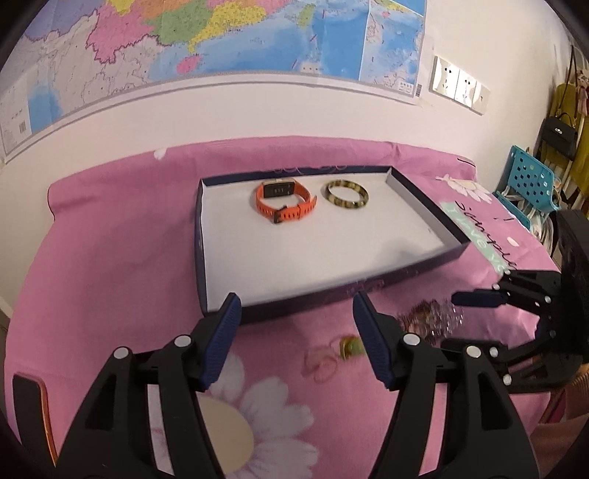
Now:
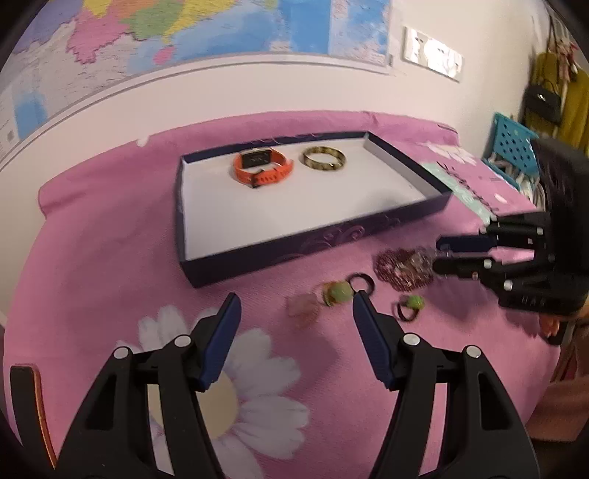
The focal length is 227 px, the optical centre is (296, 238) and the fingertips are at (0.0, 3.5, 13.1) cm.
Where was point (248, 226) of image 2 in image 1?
[270, 270]
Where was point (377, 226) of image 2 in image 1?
[397, 279]
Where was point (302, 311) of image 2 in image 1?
[319, 362]
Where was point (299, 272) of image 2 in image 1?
[318, 323]
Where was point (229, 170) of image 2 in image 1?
[250, 198]
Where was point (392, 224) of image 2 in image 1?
[411, 275]
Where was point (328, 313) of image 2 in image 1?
[343, 365]
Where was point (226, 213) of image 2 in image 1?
[247, 250]
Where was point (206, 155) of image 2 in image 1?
[227, 180]
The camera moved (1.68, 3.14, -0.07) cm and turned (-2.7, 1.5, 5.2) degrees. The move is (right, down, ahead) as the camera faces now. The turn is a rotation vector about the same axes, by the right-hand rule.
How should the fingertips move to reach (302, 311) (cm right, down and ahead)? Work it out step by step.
In image 1: (319, 362)
Lens distortion: too large to triangulate
Depth ≈ 15.4 cm
Right of the camera ≈ 0.4 cm
Down from the camera ≈ 5.2 cm
From the fingertips = (right, down, depth) − fingertips = (0.4, 5.2, 15.4) − (0.0, 3.5, 13.1) = (0.4, 1.7, 2.3) cm
Between the fingers? no
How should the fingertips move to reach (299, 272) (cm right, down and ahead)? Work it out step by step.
In image 1: (318, 323)
Lens distortion: too large to triangulate
Depth ≈ 17.7 cm
Right of the camera = (x − centre x) × depth ÷ focal length = (299 − 296) × 17.7 ÷ 227 = 0.2 cm
Down from the camera = (y − centre y) × depth ÷ focal length = (272 − 238) × 17.7 ÷ 227 = 2.7 cm
From the fingertips = (right, down, depth) − fingertips = (0.2, 2.7, 17.7) − (0.0, 3.5, 13.1) = (0.2, -0.8, 4.6) cm
Between the fingers? no
